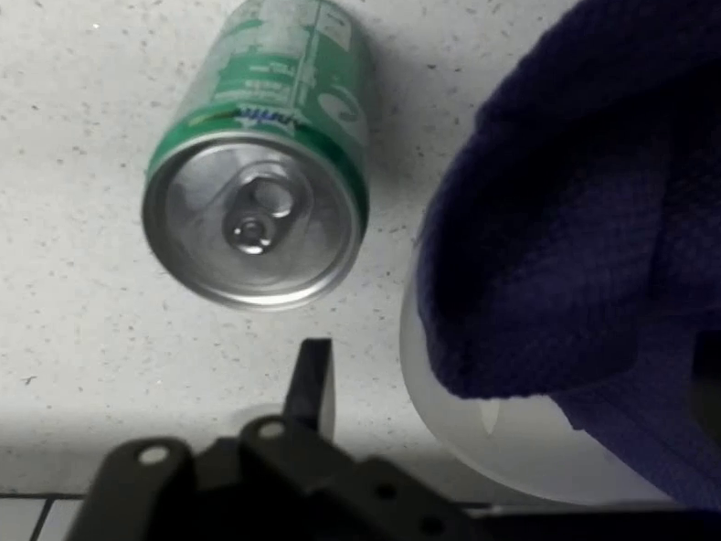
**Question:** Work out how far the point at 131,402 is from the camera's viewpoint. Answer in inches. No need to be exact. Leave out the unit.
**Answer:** 14

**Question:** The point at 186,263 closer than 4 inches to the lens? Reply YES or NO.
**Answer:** NO

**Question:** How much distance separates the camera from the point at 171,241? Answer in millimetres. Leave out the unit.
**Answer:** 168

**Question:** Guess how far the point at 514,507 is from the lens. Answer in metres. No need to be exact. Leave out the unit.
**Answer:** 0.41

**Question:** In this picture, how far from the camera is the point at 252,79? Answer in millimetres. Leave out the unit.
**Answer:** 168

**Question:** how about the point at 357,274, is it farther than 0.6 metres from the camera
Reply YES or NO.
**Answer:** NO

